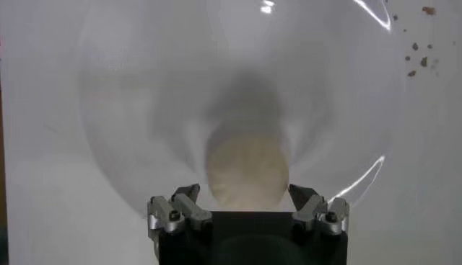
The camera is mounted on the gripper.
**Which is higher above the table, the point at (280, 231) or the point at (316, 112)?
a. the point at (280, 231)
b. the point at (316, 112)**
a

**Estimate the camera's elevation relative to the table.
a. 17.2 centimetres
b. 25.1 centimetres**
b

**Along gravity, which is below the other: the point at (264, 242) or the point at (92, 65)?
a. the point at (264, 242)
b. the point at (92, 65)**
b

